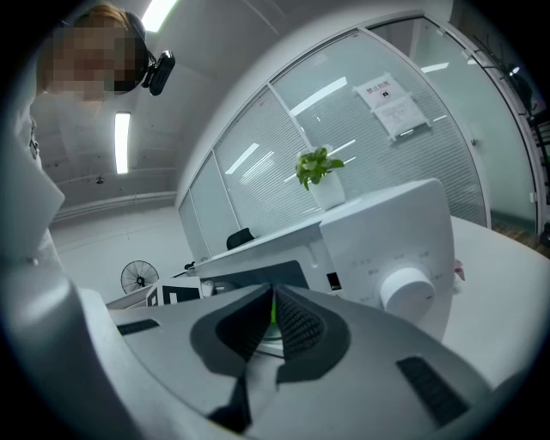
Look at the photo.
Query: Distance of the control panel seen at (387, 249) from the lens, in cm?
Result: approximately 7.2 cm
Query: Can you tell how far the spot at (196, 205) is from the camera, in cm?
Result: approximately 212.4 cm
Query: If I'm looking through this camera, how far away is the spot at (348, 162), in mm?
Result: approximately 791 mm
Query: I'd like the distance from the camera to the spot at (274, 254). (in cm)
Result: approximately 15.5 cm
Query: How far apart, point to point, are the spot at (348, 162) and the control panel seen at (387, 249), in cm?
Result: approximately 93.4 cm
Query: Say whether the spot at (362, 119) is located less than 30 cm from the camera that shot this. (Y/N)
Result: N
